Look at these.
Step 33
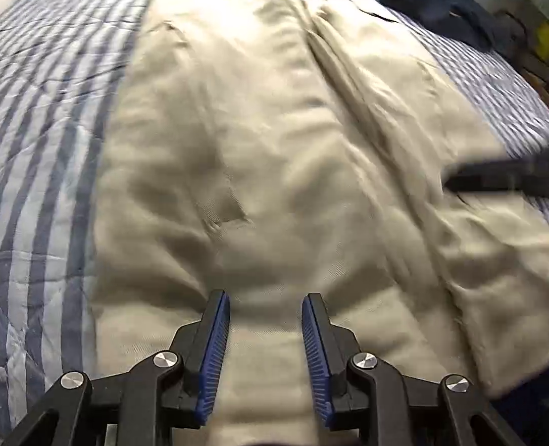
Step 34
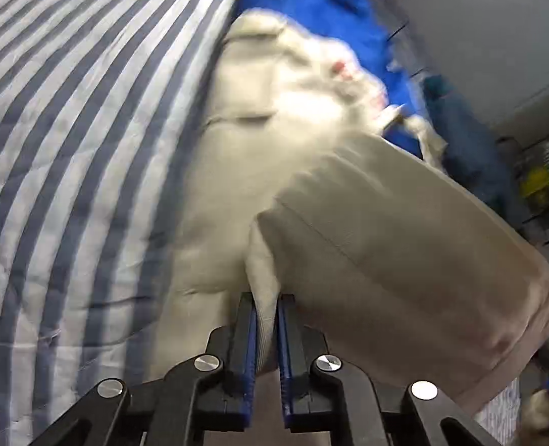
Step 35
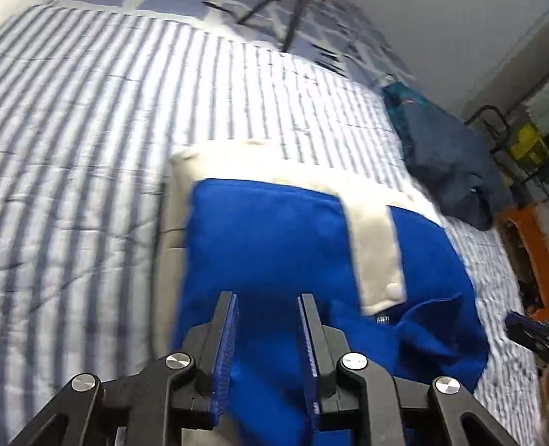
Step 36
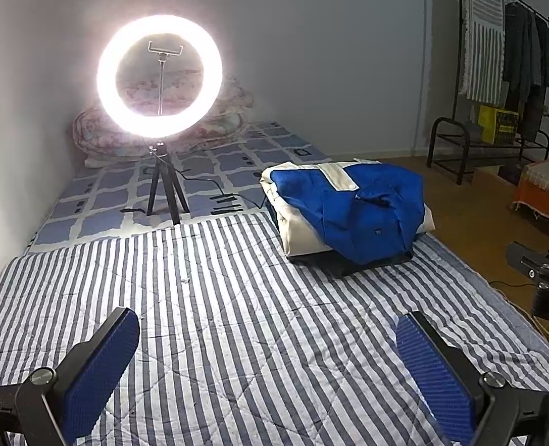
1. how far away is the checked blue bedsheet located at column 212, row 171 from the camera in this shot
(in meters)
1.044 metres
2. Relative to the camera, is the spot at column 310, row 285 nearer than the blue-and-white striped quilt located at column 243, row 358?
no
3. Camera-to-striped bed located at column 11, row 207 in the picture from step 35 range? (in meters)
0.180 metres
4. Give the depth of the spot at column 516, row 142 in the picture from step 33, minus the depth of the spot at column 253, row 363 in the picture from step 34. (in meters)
0.196 metres
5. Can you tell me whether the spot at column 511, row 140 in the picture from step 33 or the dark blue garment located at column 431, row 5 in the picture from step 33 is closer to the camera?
the spot at column 511, row 140 in the picture from step 33
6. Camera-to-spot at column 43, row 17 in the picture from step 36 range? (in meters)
0.727 metres
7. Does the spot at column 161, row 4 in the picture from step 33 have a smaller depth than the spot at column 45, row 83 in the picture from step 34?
no
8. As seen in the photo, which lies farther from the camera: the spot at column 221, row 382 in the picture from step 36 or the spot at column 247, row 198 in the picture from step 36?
the spot at column 247, row 198 in the picture from step 36
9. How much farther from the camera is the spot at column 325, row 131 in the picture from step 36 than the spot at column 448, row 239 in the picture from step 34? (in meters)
1.904 metres
